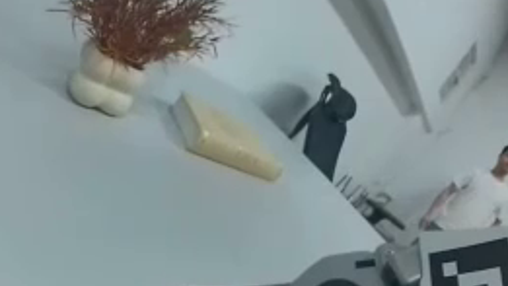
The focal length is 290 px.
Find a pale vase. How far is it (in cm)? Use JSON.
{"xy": [104, 86], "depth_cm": 37.4}
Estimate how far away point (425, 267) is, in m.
0.160
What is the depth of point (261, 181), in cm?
58.2
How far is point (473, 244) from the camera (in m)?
0.147
